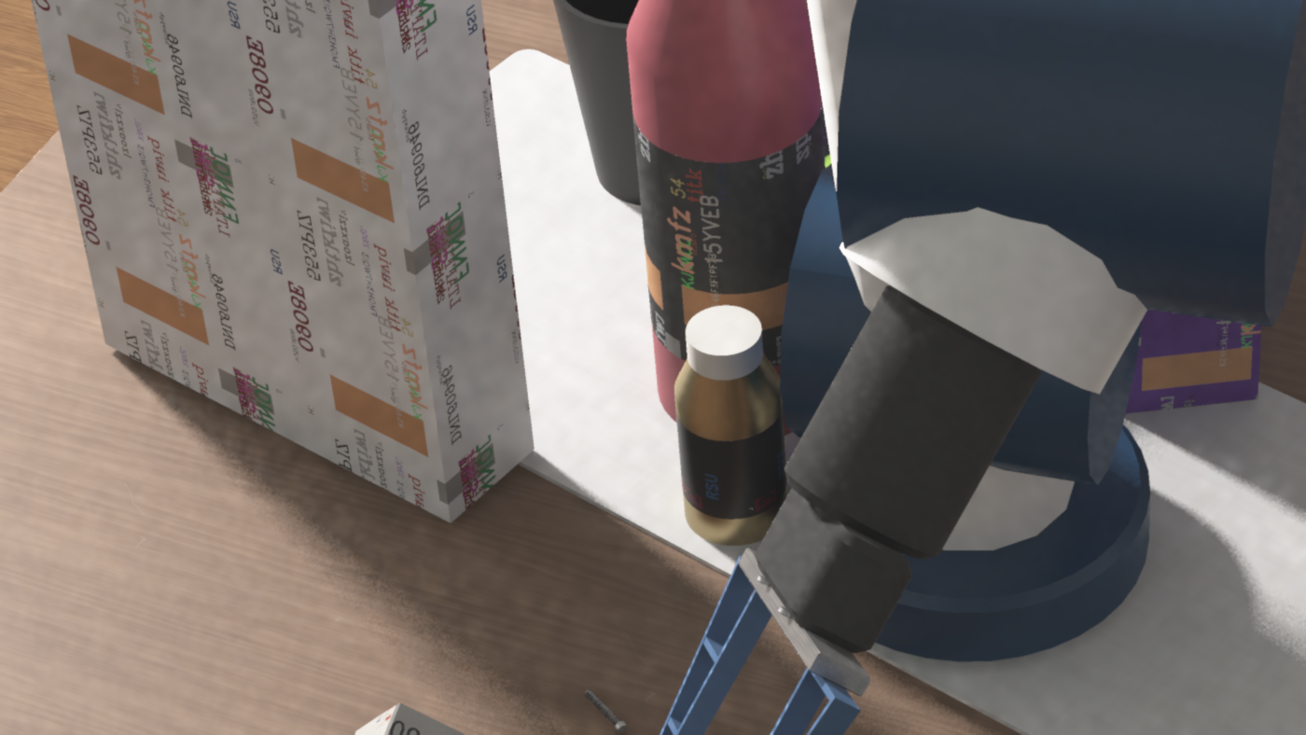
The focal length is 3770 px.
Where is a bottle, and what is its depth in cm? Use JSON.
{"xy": [729, 429], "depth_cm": 149.4}
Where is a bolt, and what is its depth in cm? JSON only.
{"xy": [607, 713], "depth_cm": 147.0}
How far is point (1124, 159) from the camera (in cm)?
100.5
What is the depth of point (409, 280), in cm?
147.3
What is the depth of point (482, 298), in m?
1.51
